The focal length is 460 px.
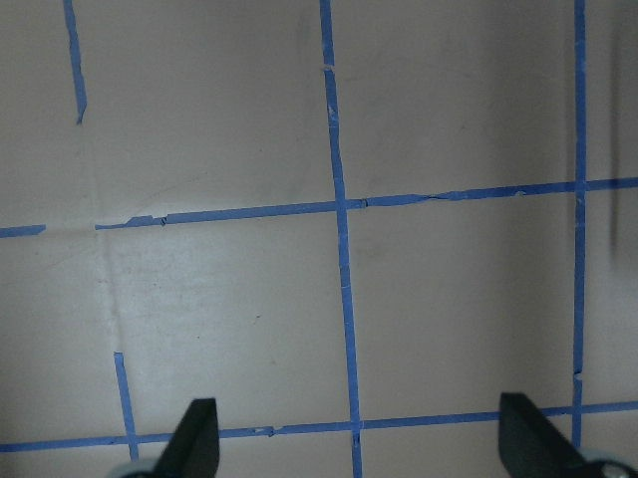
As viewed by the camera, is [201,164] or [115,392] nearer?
[201,164]

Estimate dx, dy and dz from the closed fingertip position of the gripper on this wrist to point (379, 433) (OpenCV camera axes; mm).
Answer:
(52, 155, 346)

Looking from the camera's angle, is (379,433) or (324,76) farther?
(379,433)

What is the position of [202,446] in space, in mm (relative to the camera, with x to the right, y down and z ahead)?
(-33, 58, 129)

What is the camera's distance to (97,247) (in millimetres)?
476

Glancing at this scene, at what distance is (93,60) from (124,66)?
30 mm

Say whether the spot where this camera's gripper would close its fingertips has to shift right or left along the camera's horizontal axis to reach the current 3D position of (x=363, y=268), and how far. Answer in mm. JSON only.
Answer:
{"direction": "right", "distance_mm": 32}

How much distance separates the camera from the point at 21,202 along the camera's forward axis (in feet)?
1.542

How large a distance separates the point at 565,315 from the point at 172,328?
411mm

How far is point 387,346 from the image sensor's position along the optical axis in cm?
49.0

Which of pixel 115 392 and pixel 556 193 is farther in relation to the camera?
pixel 115 392

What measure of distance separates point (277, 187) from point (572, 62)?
1.014 feet

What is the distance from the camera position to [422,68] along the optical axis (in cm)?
44.5

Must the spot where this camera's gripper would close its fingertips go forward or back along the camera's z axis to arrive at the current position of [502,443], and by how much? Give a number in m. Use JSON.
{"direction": "back", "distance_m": 0.018}

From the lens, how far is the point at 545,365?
1.613ft

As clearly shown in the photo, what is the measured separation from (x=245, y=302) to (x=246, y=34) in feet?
0.869

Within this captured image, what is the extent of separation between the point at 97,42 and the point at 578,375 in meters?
0.596

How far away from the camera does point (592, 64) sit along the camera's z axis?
0.443m

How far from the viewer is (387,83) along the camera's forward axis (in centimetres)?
44.8

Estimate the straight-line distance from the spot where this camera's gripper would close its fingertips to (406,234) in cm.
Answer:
32.6

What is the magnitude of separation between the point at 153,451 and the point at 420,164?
42.3 cm

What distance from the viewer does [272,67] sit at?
44.6cm

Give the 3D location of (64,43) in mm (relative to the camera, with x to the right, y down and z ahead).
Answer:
(-248, -189, 445)

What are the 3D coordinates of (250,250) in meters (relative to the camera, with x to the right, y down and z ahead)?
(-0.072, 0.012, 0.475)

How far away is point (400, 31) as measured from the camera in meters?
0.440
